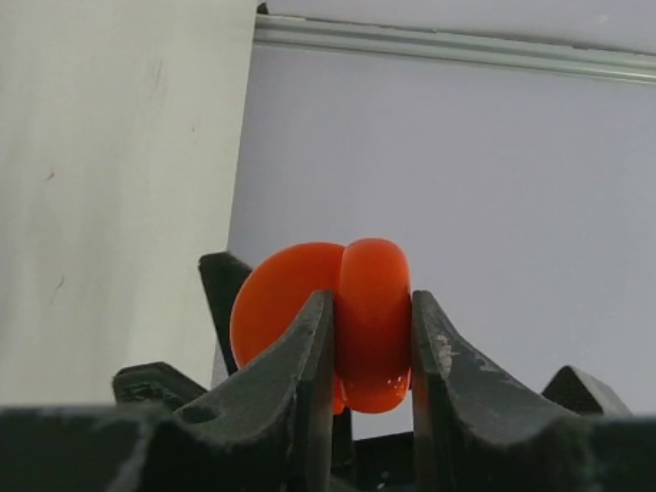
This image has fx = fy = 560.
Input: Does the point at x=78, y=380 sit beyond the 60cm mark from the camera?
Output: No
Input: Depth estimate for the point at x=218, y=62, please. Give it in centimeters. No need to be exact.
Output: 56cm
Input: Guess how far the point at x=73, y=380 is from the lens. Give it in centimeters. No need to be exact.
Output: 33cm
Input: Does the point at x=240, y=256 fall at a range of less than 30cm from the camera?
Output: No
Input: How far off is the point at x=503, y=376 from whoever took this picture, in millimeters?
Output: 90mm
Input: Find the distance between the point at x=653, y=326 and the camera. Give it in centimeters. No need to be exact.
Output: 70cm
